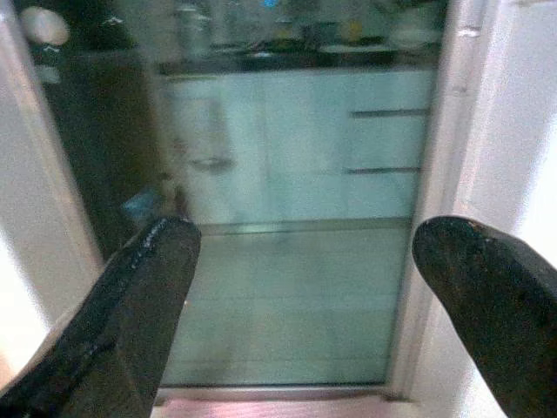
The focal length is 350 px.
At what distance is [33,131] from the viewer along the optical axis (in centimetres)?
53.1

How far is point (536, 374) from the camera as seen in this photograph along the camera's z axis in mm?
64

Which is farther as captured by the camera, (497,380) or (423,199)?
(423,199)

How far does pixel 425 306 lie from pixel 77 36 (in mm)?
773

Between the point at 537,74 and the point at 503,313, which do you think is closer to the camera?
the point at 503,313

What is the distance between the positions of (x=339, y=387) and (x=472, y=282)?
904 mm

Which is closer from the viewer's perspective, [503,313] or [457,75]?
[503,313]

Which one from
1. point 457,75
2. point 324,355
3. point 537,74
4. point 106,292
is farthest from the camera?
point 324,355

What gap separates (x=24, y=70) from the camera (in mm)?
508

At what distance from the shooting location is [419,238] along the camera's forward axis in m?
0.099

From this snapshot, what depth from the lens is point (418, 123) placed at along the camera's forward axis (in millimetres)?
576

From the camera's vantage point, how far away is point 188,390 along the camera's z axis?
0.878 metres

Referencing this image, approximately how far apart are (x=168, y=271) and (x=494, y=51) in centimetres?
53.9

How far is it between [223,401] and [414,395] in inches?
17.96

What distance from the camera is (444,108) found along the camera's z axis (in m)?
0.528

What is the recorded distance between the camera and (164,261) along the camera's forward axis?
0.254ft

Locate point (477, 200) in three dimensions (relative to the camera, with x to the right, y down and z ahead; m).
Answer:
(0.300, -0.008, 0.530)

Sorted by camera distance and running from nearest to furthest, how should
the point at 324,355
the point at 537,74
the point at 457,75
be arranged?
the point at 537,74 < the point at 457,75 < the point at 324,355

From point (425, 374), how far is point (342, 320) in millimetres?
202

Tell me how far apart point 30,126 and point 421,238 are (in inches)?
23.92

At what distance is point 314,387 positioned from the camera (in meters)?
0.874

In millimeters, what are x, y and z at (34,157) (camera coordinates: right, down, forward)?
(-371, -74, 534)

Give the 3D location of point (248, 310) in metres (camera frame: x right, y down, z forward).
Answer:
(-0.070, 0.243, 0.822)
